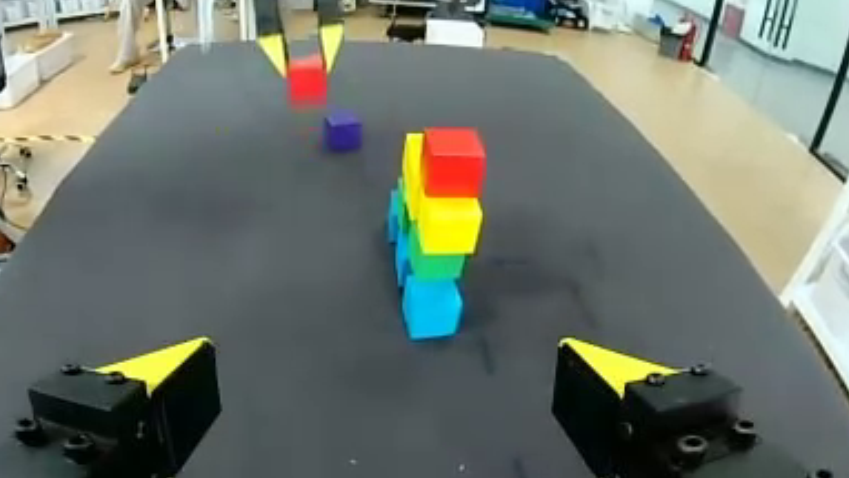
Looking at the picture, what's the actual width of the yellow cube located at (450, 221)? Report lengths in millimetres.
37
